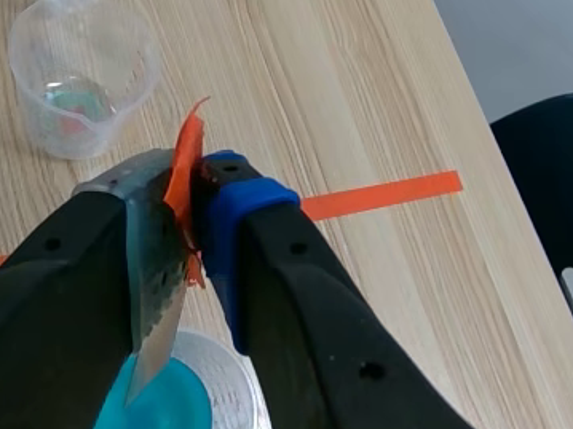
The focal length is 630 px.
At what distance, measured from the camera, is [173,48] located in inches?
20.09

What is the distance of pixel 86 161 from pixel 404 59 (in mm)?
322

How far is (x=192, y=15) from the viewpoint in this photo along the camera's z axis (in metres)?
0.53

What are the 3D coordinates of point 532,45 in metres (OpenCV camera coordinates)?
(0.432, -0.298, 1.096)

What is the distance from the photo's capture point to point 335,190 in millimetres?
528

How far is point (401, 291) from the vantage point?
52.1cm

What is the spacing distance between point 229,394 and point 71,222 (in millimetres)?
353

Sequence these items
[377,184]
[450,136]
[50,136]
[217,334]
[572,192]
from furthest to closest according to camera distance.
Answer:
[572,192], [450,136], [377,184], [217,334], [50,136]

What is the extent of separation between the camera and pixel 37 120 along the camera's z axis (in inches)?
15.53

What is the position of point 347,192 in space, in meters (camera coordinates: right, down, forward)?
(0.050, -0.019, 0.532)

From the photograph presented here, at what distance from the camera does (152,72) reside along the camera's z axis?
49.0 centimetres

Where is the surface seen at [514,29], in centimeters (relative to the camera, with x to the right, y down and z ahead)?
(39.6, -32.2, 107.7)

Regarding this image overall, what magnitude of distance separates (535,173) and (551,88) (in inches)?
23.23

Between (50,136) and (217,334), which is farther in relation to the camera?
(217,334)

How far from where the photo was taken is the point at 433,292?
0.53 meters

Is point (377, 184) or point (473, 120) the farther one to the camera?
point (473, 120)

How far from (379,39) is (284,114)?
14.2 cm

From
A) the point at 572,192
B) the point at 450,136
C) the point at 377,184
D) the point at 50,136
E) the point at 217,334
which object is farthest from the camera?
the point at 572,192

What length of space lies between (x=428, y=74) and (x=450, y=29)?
57.5 centimetres

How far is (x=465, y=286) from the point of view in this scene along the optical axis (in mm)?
547

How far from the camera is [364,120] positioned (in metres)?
0.56

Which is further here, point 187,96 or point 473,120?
point 473,120
